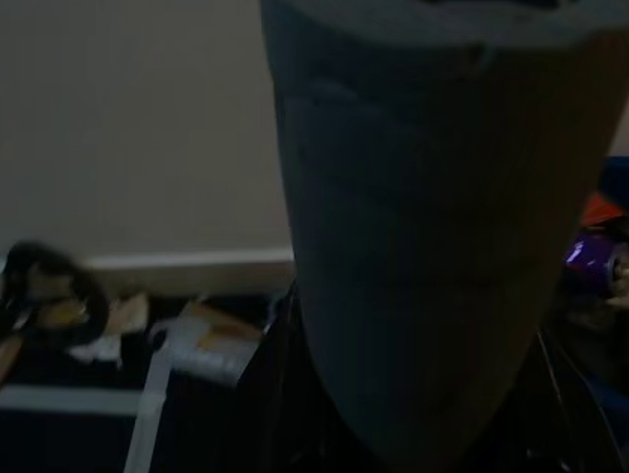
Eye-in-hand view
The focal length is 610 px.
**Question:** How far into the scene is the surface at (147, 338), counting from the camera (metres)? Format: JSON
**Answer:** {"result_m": 0.794}

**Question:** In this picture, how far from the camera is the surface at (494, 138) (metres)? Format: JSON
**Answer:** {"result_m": 0.049}

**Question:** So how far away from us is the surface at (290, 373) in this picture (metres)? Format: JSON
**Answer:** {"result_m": 0.067}

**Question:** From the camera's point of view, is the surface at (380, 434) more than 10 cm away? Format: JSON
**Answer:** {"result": false}

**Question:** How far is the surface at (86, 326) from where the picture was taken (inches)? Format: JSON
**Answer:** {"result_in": 31.8}

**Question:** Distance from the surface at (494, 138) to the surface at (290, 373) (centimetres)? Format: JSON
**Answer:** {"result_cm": 3.3}

